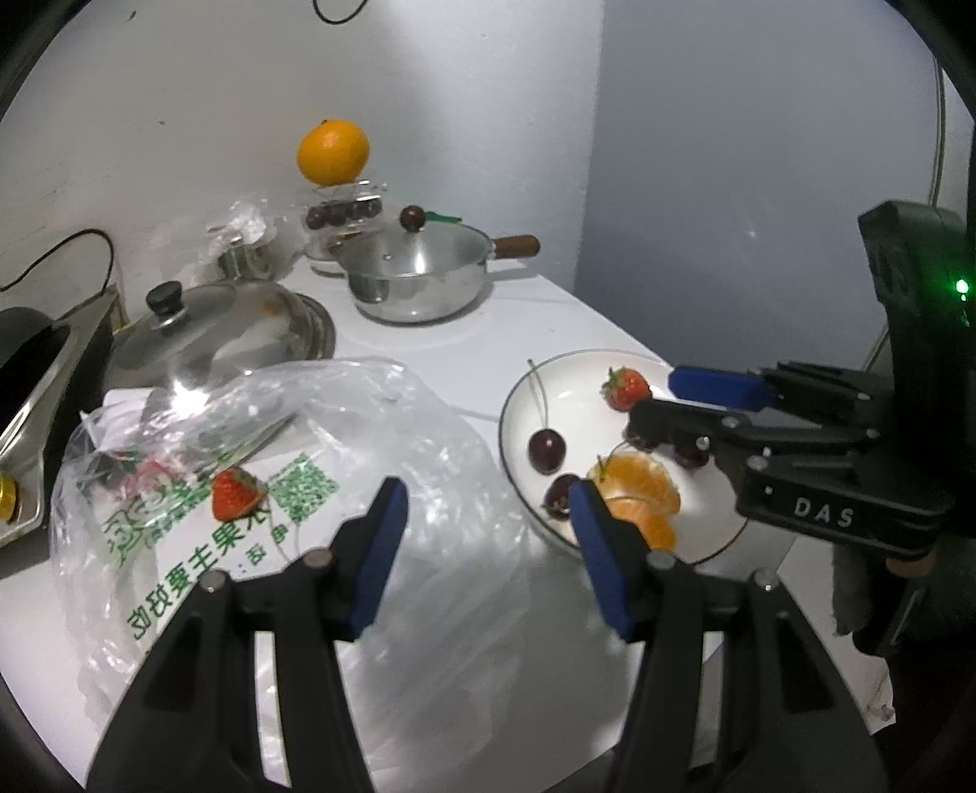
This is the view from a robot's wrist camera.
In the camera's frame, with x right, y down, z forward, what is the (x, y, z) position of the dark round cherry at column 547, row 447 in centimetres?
[3.8, 3.3, 22.6]
